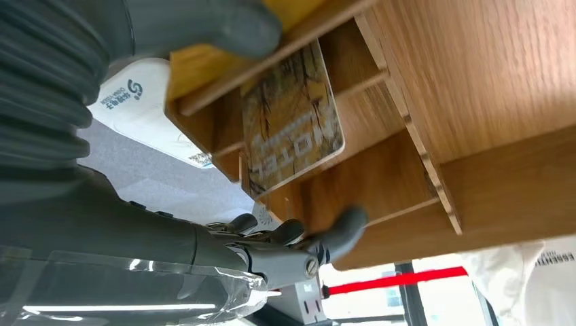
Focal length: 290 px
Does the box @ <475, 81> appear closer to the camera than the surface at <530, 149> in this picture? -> Yes.
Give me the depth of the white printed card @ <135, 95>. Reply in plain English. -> The depth at the white printed card @ <135, 95> is 19.7 cm.
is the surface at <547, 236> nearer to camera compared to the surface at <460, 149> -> Yes.
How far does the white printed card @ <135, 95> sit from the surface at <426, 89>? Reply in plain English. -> A straight line from the surface at <426, 89> to the white printed card @ <135, 95> would be 18.7 cm long.
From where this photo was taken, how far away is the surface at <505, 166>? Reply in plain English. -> The surface at <505, 166> sits 19.9 cm from the camera.
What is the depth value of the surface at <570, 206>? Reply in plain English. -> Looking through the camera, the surface at <570, 206> is about 17.5 cm away.
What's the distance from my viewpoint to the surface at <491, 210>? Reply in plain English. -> The range from the camera to the surface at <491, 210> is 19.4 cm.
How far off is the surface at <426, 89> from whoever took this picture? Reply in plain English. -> The distance between the lens and the surface at <426, 89> is 17.2 cm.
